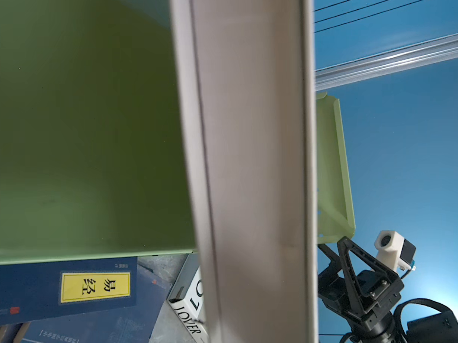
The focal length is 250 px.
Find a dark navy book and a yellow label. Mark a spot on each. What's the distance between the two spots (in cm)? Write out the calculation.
Dark navy book: pixel (102, 337), depth ≈ 33.8 cm
Yellow label: pixel (82, 285), depth ≈ 30.3 cm
Gap across the image ≈ 7.8 cm
Depth gap = 33.8 - 30.3 = 3.5 cm
Distance = √(gap across the image² + depth gap²) = √(7.8² + 3.5²) = 8.5 cm
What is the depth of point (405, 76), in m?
0.737
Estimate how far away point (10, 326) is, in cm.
25.4
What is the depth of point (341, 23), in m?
0.565
